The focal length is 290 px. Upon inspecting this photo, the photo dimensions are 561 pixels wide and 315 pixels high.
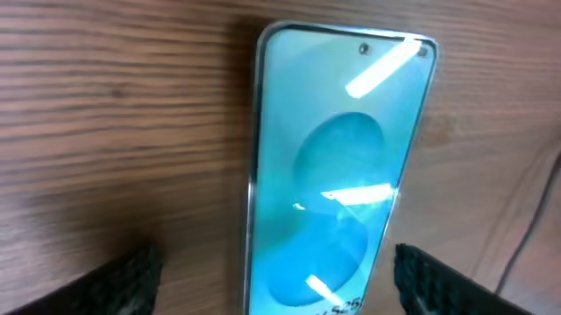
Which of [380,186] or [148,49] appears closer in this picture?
[148,49]

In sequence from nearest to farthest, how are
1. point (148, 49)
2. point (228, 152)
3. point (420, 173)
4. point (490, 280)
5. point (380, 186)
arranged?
point (148, 49)
point (228, 152)
point (380, 186)
point (420, 173)
point (490, 280)

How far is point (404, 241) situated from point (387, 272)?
23 mm

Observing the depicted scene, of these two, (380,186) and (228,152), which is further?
(380,186)

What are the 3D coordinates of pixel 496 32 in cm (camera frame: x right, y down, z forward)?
(9.6, -5.6, 12.4)

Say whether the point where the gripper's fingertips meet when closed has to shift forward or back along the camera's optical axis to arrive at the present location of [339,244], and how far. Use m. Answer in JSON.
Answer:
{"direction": "forward", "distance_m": 0.029}

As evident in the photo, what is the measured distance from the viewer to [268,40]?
75 millimetres

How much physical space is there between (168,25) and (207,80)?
17mm

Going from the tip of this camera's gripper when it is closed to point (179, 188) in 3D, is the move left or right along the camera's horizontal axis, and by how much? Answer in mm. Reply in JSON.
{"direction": "left", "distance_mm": 31}

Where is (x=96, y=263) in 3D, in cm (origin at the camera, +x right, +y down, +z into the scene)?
(-5.8, 3.3, 8.9)

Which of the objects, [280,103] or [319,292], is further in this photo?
[319,292]

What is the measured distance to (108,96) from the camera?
72mm

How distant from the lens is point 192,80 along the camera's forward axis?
0.260 feet

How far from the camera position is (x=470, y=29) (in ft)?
0.38

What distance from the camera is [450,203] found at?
167 millimetres

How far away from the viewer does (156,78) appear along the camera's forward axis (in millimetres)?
75

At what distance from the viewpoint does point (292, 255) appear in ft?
0.38

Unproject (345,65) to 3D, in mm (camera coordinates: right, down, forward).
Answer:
(20, -29, 88)

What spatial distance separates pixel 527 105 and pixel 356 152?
12.8 cm

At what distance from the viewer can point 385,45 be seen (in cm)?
9.1

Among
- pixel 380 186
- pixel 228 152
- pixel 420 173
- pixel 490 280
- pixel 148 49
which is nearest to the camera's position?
pixel 148 49

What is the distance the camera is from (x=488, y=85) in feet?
0.45

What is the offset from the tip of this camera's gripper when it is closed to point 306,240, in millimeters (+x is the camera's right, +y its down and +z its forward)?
(11, -1, 19)

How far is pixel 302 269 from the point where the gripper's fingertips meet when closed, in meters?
0.03

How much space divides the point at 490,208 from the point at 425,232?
0.07 m

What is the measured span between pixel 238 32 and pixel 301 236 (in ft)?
0.25
